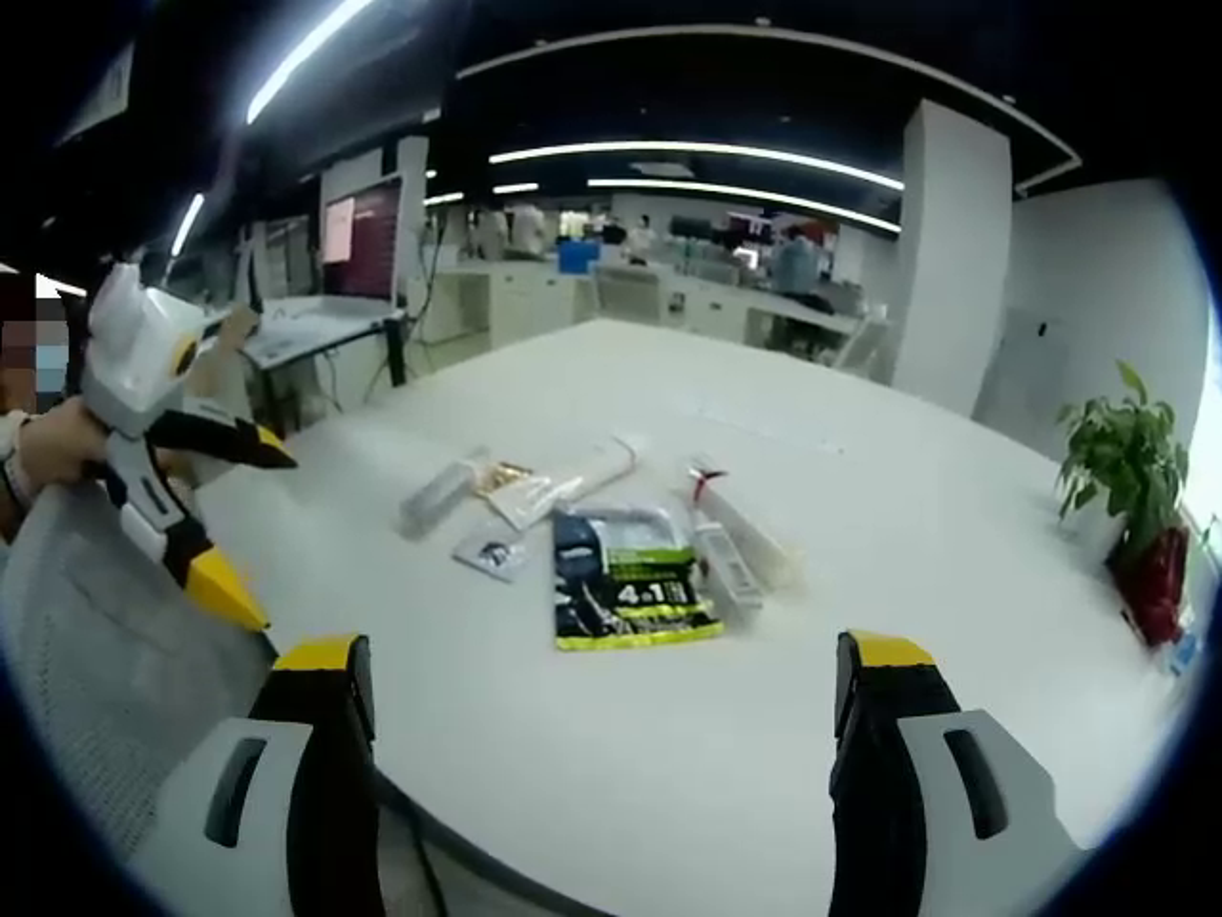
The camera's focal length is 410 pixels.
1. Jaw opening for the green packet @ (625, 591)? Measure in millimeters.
Around 110 mm, I'd say.
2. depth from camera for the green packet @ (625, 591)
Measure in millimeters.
Depth: 298 mm.
